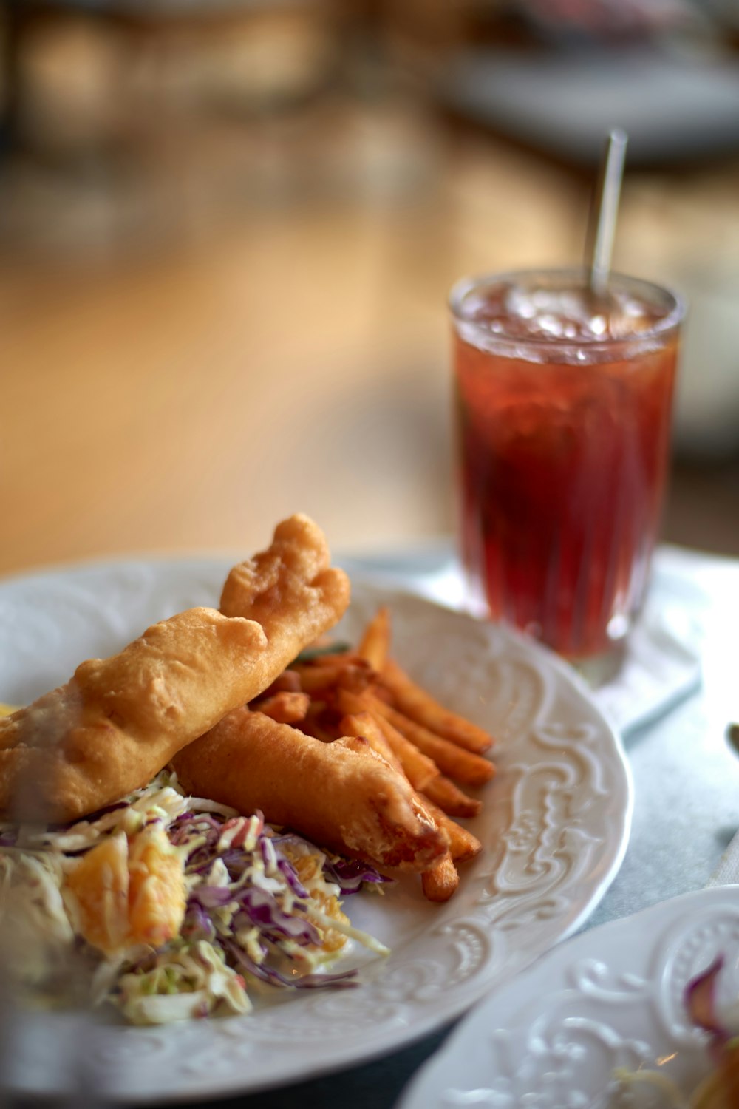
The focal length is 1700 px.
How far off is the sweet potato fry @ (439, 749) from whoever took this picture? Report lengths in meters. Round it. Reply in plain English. Looking through the camera, the sweet potato fry @ (439, 749) is about 0.55 meters away.
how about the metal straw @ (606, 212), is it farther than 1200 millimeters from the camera No.
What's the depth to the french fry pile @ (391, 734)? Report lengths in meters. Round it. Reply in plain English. The estimated depth of the french fry pile @ (391, 734) from the camera is 0.54 meters.
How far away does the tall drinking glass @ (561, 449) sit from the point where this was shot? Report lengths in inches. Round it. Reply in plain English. The tall drinking glass @ (561, 449) lies at roughly 24 inches from the camera.
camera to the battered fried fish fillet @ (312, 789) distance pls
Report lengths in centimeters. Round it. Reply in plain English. In camera coordinates, the battered fried fish fillet @ (312, 789) has a depth of 50 centimeters.
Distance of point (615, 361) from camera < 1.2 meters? Yes.
